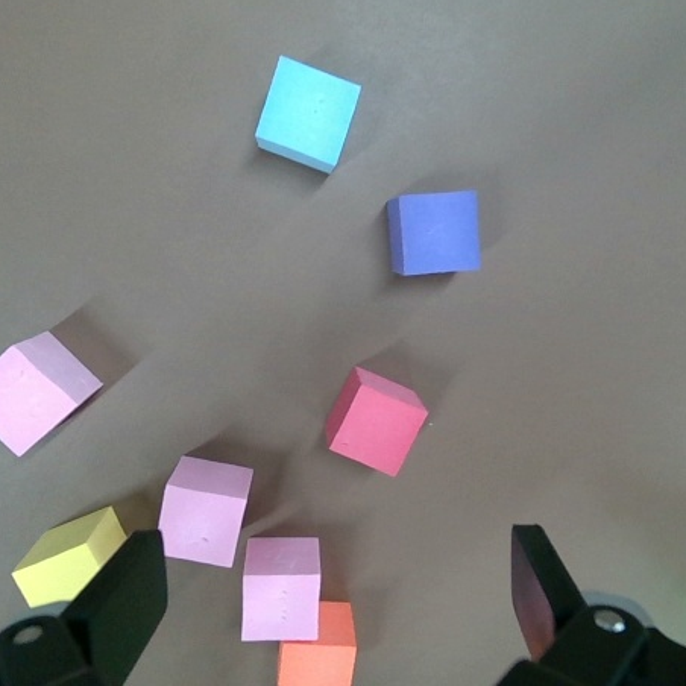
Determine the axial distance between the fingertips and the yellow cube. Measure in cm. 26.7 cm.
Determine the axial distance between the fingertips and the orange block at (322, 662). Measure in cm. 29.8 cm.
Determine the axial distance between the fingertips and the pink block at (35, 383). Measure in cm. 26.0 cm.
The orange block at (322, 662) is to the right of the end effector, true? Answer yes or no. No.
Measure how far the yellow cube sits above or below the gripper's centerline in the wrist view. Measure in cm. Down 14.4 cm.
In this camera frame, is the orange block at (322, 662) above or below where the gripper is pointing, i.e. should it move up or down? Down.
The pink block at (35, 383), relative to the gripper: left side or right side? Left.
